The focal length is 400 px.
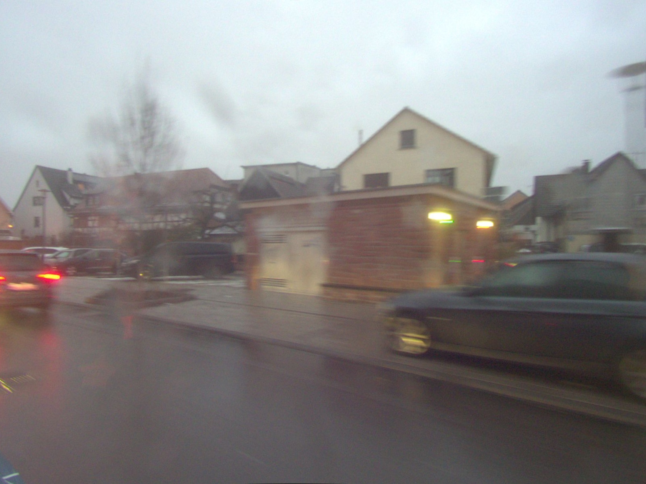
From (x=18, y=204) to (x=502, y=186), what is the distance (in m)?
67.8

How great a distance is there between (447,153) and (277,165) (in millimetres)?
25768

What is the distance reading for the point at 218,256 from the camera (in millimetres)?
19836

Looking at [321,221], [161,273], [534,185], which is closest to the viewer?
[321,221]

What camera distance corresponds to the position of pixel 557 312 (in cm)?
450

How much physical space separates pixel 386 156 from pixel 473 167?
16.9ft

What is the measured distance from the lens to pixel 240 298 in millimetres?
11836

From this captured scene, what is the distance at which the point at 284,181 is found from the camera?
41510 millimetres

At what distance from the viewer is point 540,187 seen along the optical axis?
1941 inches

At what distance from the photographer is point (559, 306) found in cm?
444

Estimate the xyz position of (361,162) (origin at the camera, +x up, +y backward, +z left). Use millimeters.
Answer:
(4981, -26208, -2452)

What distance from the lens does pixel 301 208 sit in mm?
12656

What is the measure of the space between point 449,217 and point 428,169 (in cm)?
1417

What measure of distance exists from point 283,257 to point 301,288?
3.92 feet

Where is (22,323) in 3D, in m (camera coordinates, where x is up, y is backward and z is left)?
(-1.66, -8.07, 6.29)

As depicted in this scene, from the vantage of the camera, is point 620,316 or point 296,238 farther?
point 296,238

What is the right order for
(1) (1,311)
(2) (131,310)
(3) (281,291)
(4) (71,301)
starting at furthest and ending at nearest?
(3) (281,291) > (2) (131,310) > (4) (71,301) > (1) (1,311)

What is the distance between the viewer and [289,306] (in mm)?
10433

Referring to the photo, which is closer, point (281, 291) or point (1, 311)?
point (1, 311)

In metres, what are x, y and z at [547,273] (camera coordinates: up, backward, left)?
(-0.34, -4.74, -2.53)

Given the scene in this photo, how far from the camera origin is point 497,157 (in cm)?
2290

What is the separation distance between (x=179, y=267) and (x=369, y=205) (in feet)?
37.1
